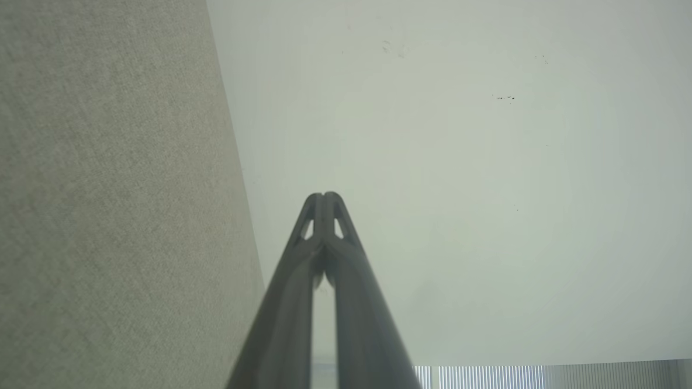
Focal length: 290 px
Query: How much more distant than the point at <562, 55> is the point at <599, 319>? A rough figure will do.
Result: 0.41 m
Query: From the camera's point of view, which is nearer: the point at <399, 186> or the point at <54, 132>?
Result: the point at <54, 132>
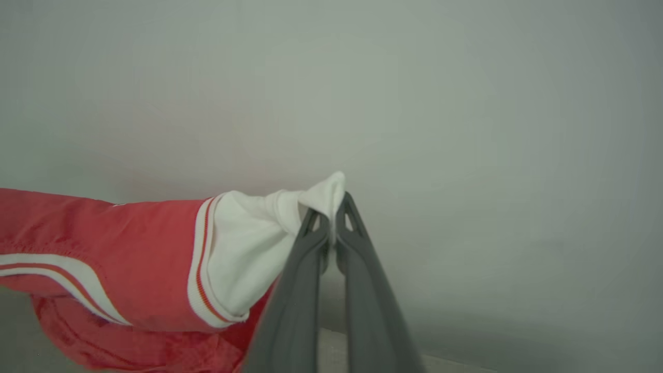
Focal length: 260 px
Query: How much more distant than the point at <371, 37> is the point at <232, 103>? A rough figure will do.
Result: 0.05 m
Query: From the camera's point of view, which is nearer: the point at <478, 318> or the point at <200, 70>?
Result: the point at <200, 70>
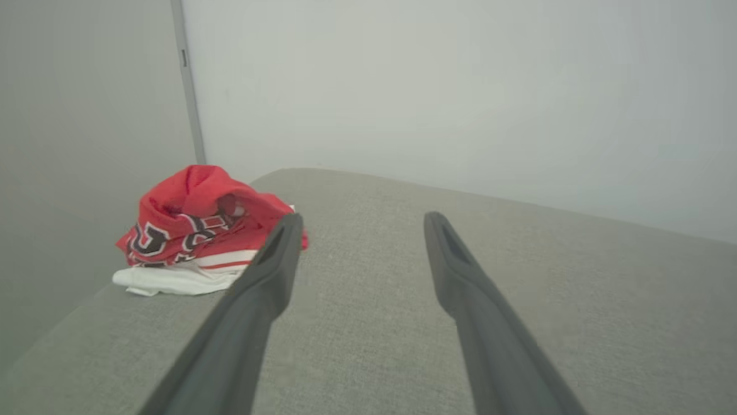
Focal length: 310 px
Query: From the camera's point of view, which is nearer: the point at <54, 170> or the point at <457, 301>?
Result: the point at <457, 301>
